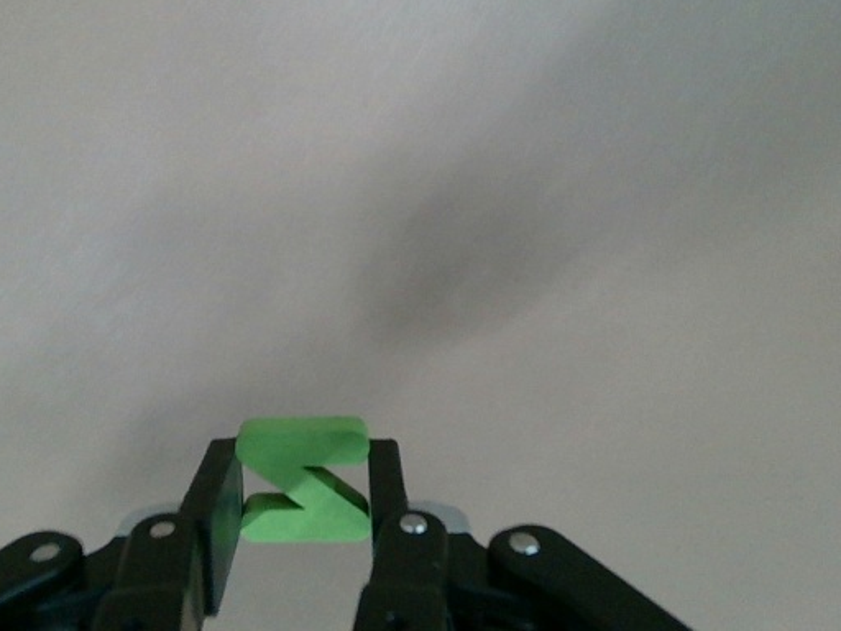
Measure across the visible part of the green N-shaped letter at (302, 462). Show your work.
True span ≈ 3.1 cm
Opposite edges: (302, 417), (304, 541)
Span in pixels = √((304 − 302)² + (541 − 417)²) = 124 px
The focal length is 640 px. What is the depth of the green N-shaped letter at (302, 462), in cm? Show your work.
Depth = focal length × true span ÷ span in pixels = 640 × 3.1 ÷ 124 = 16.0 cm
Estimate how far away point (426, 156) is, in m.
0.201
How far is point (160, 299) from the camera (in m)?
0.216
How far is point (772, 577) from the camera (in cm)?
23.1
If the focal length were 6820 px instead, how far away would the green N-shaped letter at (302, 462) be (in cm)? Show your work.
Depth = focal length × true span ÷ span in pixels = 6820 × 3.1 ÷ 124 = 170.5 cm
